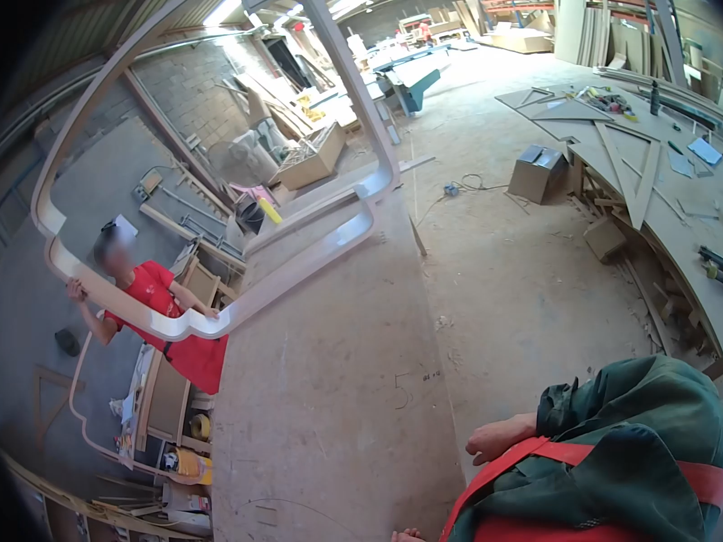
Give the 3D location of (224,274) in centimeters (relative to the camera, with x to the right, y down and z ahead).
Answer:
(-168.5, 3.0, 312.6)

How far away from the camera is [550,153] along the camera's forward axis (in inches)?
75.70

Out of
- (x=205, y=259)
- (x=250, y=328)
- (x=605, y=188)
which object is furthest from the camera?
(x=205, y=259)

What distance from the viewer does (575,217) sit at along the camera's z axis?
1.642m

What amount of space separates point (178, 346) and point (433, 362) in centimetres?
136.3

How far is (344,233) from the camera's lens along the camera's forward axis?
1.223m

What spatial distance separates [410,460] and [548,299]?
1.326 meters

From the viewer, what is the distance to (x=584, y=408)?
0.932ft

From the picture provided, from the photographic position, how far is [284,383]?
0.929m

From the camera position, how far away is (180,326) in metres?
1.152

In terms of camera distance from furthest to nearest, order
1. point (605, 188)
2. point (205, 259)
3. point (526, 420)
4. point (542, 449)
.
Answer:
point (205, 259)
point (605, 188)
point (526, 420)
point (542, 449)

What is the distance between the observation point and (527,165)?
193.1cm

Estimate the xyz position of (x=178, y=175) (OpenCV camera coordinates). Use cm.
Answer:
(-237.5, -123.6, 286.4)

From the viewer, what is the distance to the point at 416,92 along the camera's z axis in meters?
3.798

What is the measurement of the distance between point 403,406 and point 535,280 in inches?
51.97

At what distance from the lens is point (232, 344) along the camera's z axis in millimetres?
1212

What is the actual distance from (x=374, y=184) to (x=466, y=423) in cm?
127.4

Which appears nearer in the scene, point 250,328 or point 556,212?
point 250,328

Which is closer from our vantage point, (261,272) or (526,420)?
(526,420)

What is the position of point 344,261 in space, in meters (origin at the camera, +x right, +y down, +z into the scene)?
(-0.071, -0.039, 1.183)

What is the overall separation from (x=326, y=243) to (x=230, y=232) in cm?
265.3

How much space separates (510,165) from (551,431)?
8.446 feet
